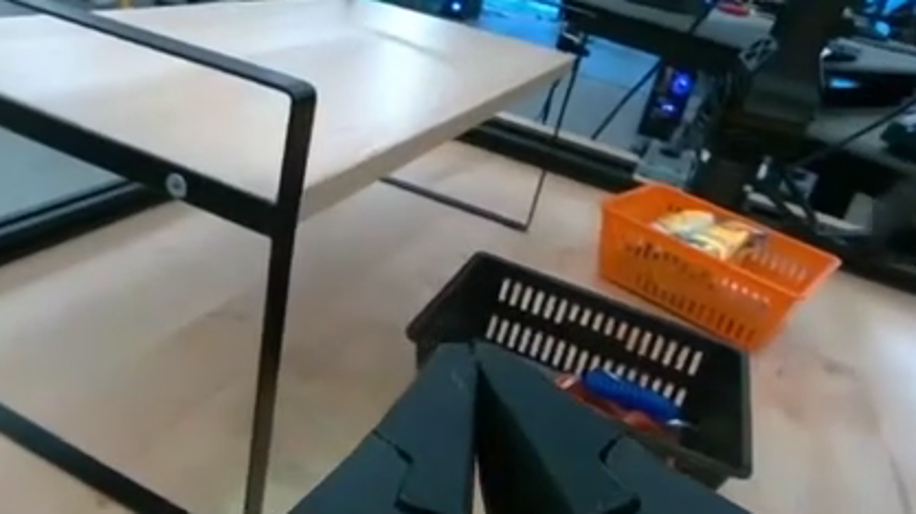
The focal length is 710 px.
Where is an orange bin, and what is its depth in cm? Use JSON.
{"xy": [736, 295], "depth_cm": 49.4}
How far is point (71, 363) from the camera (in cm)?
35.8
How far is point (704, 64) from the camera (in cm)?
109.5
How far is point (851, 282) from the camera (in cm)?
66.5
